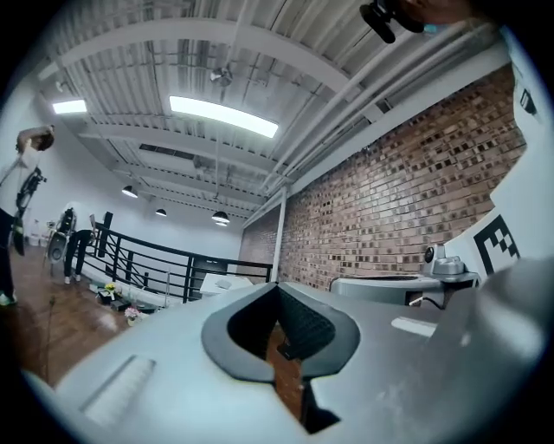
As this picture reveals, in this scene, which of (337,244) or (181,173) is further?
(181,173)

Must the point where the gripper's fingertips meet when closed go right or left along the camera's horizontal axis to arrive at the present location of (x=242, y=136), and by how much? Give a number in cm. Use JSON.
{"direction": "left", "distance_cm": 61.5}

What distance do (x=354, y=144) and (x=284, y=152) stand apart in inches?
52.00

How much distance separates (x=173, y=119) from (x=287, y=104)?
192.5 centimetres

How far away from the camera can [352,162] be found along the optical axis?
1.335 meters

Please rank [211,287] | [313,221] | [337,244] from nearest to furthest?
[211,287], [337,244], [313,221]

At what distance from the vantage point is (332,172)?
5.378ft

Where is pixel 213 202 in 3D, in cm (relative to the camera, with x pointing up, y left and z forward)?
(77.4, 287.0, 546.0)

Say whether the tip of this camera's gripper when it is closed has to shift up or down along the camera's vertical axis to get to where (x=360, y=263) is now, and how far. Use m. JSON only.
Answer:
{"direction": "down", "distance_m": 0.336}

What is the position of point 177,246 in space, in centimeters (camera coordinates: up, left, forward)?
(-122.7, 459.3, 504.7)

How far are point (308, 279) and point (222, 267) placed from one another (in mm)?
6343

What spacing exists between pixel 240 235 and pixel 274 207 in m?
3.735

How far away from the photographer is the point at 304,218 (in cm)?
205.5

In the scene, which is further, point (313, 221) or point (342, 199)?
point (313, 221)

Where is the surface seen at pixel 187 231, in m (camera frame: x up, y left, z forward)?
(-0.524, 4.198, 5.368)

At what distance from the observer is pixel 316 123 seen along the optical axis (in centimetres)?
125.0

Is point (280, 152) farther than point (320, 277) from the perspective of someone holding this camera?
Yes

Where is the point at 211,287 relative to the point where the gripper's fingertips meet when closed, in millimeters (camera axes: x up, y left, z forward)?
(-624, 670, 1034)

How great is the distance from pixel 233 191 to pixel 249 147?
201.6cm

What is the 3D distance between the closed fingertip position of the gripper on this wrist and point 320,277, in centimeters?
153.9

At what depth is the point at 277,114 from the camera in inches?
61.62

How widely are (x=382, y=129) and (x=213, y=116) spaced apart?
174.5 centimetres

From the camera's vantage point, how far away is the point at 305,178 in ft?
7.594

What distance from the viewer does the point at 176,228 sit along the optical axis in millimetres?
5126

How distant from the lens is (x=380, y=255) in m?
0.880

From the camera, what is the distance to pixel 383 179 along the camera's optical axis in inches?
38.12

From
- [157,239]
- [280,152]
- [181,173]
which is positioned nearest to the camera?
[280,152]
